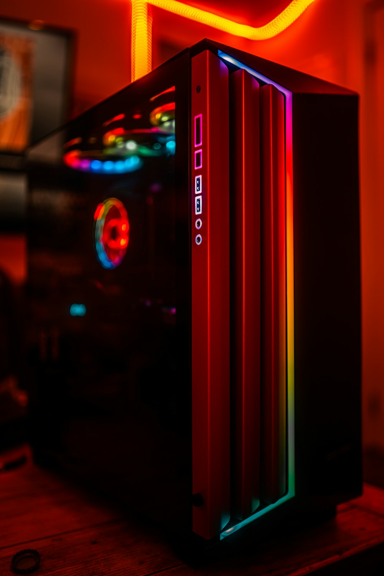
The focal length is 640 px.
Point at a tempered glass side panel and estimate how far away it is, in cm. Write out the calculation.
Position in the image: (115, 296)
Opposite edges: (115, 95), (115, 496)
Size in pixels = 496 − 95 = 401 px
True size ≈ 43.2 cm
Distance from the camera = focal length × true size / size in pixels = 640 × 43.2 / 401 = 68.9 cm
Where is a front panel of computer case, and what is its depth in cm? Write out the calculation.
Position in the image: (273, 293)
Opposite edges: (266, 62), (273, 525)
Size in pixels = √((273 − 266)² + (525 − 62)²) = 463 px
True size ≈ 42.0 cm
Distance from the camera = focal length × true size / size in pixels = 640 × 42.0 / 463 = 58.1 cm
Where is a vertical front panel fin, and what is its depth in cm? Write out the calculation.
Position in the image: (211, 299)
Opposite edges: (207, 50), (211, 534)
Size in pixels = √((211 − 207)² + (534 − 50)²) = 484 px
True size ≈ 41.2 cm
Distance from the camera = focal length × true size / size in pixels = 640 × 41.2 / 484 = 54.5 cm
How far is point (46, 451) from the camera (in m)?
0.798
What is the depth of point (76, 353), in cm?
76.2
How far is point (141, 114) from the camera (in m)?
0.637
